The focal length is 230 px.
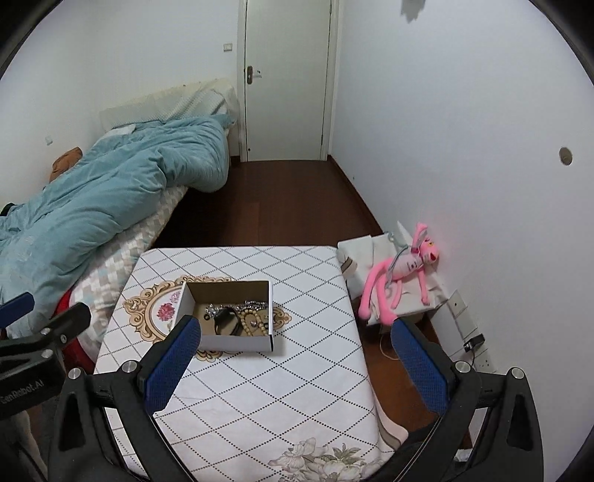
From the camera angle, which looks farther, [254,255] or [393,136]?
[393,136]

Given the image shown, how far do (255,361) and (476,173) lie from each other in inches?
32.06

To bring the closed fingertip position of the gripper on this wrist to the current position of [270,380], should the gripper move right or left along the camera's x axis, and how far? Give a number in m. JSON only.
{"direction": "left", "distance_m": 0.045}

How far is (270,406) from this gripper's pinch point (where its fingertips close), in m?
0.296

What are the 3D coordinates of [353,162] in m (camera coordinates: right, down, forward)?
(0.465, -0.712, 1.687)

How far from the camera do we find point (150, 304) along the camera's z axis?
45.1 centimetres

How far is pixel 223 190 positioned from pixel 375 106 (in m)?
1.330

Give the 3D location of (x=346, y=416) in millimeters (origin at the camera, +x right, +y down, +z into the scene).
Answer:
(86, 277, 306)

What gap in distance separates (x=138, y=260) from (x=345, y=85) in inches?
77.12

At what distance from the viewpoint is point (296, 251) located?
0.608 meters

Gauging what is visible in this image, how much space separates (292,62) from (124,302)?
2.252 m

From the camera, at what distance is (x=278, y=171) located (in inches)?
82.51

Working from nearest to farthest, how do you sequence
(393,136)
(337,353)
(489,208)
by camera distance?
(337,353), (489,208), (393,136)

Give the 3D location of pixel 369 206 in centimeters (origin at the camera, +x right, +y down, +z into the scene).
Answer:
(50.4, -31.1, 148.5)

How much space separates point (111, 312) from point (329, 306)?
0.560 m

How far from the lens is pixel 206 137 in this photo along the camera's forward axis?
1.273m

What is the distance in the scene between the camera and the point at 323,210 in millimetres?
1613

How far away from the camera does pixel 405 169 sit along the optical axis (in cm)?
96.8

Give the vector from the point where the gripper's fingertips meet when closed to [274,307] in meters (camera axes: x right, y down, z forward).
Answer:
(-0.044, 0.081, 0.347)

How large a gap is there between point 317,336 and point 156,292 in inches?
15.41

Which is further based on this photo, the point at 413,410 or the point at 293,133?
the point at 293,133

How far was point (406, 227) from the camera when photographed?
1022 millimetres

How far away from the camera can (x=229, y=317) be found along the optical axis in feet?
1.465

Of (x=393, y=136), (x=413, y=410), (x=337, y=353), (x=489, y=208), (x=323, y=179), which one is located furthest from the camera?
(x=323, y=179)

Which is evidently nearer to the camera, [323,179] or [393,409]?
[393,409]

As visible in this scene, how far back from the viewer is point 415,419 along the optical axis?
1.950 feet

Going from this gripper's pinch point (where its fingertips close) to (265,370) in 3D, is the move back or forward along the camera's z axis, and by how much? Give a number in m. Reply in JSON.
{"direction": "forward", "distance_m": 0.240}
